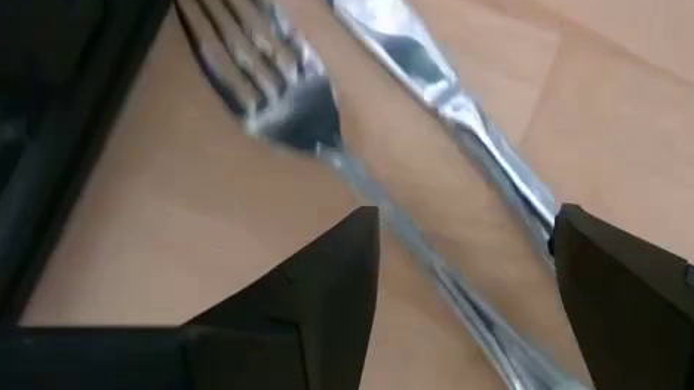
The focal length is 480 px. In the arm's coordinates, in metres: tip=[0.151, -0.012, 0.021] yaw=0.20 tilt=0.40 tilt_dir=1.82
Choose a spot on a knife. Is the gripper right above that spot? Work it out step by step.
Knife: at (399, 43)
Going straight down, the gripper lands at: (451, 213)
Gap right in the picture ≈ -0.017 m
Gap up in the picture ≈ 0.054 m
Picture right, in the arm's axes = (cos(yaw), sin(yaw)) = (cos(0.20), sin(0.20)) = (0.980, 0.199)
Picture up, in the arm's axes = (-sin(yaw), cos(yaw)) = (-0.199, 0.980)
Move = gap right × picture right + gap up × picture up = -0.017 × (0.980, 0.199) + 0.054 × (-0.199, 0.980) = (-0.027, 0.050) m
Goal = tip + move = (0.151, -0.012) + (-0.027, 0.050) = (0.124, 0.038) m
Length of the move = √((-0.027)² + 0.050²) = 0.057 m
Lined up (within 0.02 m)? 0.057 ≥ 0.02, so no
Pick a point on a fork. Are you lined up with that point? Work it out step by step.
Fork: at (278, 97)
Going straight down, the gripper lands at: (451, 213)
Gap right in the picture ≈ -0.056 m
Gap up in the picture ≈ 0.037 m
Picture right, in the arm's axes = (cos(yaw), sin(yaw)) = (cos(0.20), sin(0.20)) = (0.980, 0.199)
Picture up, in the arm's axes = (-sin(yaw), cos(yaw)) = (-0.199, 0.980)
Move = gap right × picture right + gap up × picture up = -0.056 × (0.980, 0.199) + 0.037 × (-0.199, 0.980) = (-0.062, 0.025) m
Goal = tip + move = (0.151, -0.012) + (-0.062, 0.025) = (0.089, 0.013) m
Length of the move = √((-0.062)² + 0.025²) = 0.067 m
Lined up (within 0.02 m)? 0.067 ≥ 0.02, so no
